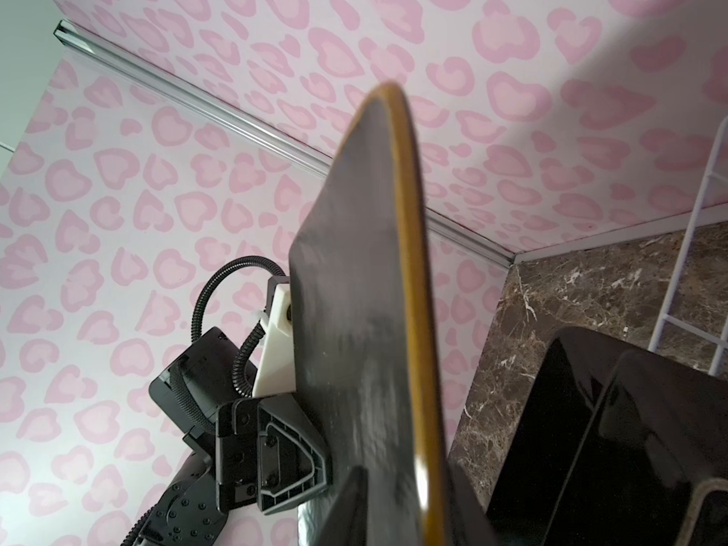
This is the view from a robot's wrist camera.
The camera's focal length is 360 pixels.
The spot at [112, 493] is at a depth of 27.9 inches.
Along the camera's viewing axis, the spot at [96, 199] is 28.8 inches out.
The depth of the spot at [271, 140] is 29.3 inches.
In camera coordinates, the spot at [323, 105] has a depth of 23.2 inches.
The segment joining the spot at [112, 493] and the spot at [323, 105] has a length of 29.7 inches.
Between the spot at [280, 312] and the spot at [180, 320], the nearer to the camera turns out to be the spot at [280, 312].
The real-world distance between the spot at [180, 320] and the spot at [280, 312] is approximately 22.0 inches.
